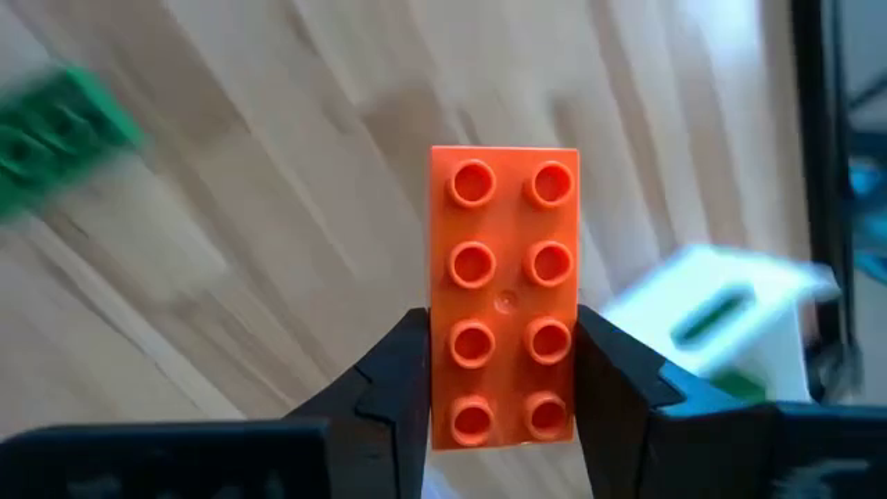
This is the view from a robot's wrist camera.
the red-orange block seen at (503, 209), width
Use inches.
1.2 in
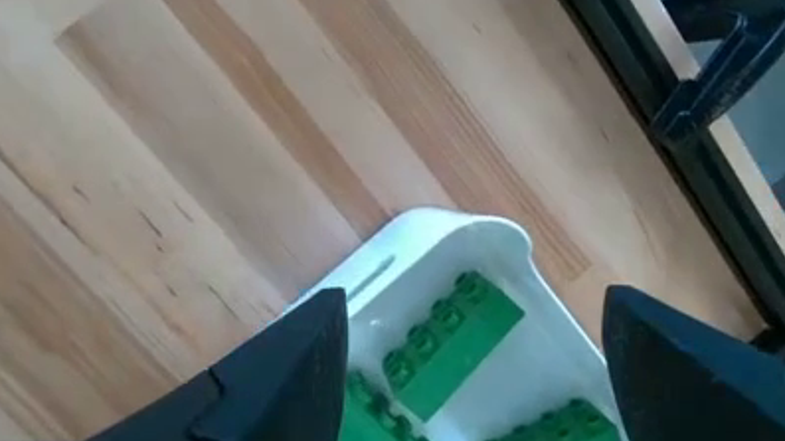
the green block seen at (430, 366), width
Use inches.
1.3 in
